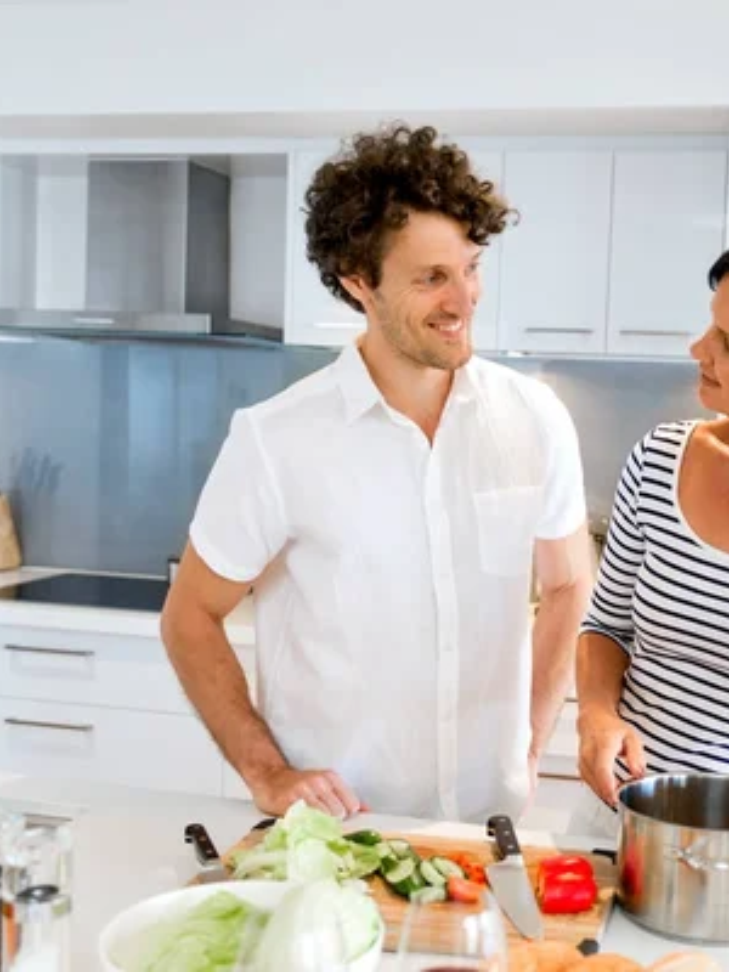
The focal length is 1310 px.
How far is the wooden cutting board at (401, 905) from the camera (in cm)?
128.1
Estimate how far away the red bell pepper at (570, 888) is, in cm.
129.2
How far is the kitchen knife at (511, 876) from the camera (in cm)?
129.6
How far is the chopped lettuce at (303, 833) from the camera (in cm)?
125.8
